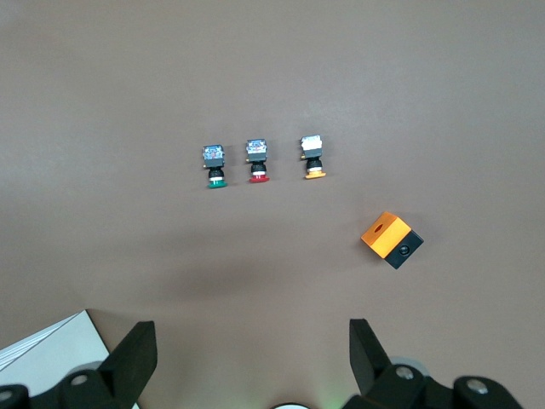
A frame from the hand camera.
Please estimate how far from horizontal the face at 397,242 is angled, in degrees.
1
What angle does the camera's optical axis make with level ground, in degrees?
82
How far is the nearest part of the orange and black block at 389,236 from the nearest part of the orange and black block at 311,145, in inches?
5.1
